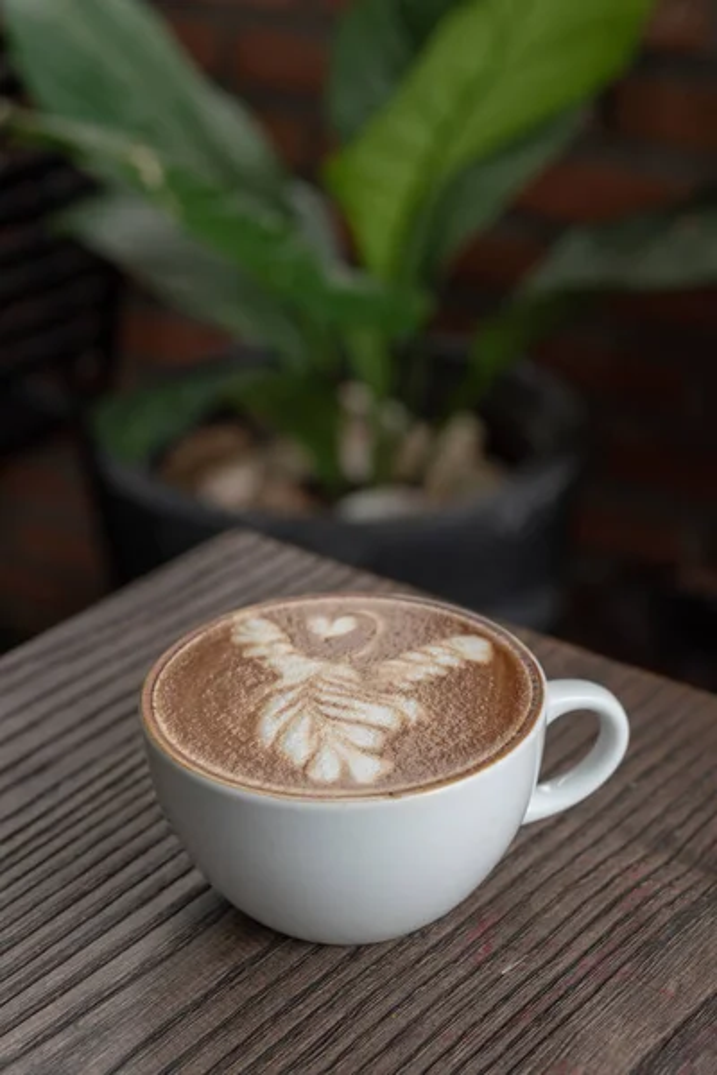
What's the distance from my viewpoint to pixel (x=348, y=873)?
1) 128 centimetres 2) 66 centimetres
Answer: 2) 66 centimetres
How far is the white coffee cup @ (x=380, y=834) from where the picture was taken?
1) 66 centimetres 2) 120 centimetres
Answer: 1) 66 centimetres
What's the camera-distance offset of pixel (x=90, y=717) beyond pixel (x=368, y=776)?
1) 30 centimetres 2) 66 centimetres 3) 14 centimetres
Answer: 3) 14 centimetres
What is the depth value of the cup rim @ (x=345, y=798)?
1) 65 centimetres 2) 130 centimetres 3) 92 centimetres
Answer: 1) 65 centimetres
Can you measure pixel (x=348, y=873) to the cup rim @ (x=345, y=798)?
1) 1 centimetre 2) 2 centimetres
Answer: 2) 2 centimetres
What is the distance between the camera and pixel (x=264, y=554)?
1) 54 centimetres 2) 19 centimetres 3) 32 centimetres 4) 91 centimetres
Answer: 4) 91 centimetres
